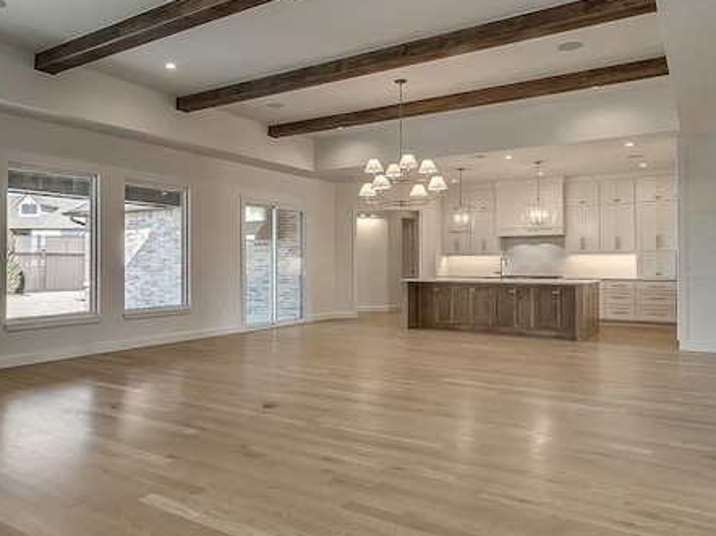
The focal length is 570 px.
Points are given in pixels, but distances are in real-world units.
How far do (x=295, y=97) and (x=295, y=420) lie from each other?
4.94 m

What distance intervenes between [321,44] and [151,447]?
424cm

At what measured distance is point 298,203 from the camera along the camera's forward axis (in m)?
10.7

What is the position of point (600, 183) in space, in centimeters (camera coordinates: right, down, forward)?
(458, -161, 1125)

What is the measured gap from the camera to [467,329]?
978 centimetres

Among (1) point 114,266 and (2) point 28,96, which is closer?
(2) point 28,96

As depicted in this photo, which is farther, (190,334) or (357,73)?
(190,334)

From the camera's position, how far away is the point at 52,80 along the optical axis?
603 cm

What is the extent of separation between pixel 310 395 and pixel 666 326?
26.6ft

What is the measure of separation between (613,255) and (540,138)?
4.36 metres

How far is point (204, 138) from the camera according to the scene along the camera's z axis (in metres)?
8.02

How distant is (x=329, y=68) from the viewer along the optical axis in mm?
6334

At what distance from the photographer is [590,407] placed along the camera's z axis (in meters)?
4.57

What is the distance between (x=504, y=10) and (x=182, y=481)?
4.54 m

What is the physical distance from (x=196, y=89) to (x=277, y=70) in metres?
1.33

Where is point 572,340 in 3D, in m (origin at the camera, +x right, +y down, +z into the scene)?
(3.09, 1.05, 8.57)

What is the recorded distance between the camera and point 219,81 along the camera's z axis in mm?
6979

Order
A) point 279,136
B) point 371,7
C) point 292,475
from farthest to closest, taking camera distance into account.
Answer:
point 279,136 > point 371,7 > point 292,475

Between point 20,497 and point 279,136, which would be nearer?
point 20,497

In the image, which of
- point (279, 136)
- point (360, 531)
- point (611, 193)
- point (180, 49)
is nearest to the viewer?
point (360, 531)

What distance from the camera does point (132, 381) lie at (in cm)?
536

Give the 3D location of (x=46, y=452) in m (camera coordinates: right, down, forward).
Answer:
(-1.86, 1.10, 3.31)

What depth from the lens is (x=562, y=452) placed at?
3.48 meters
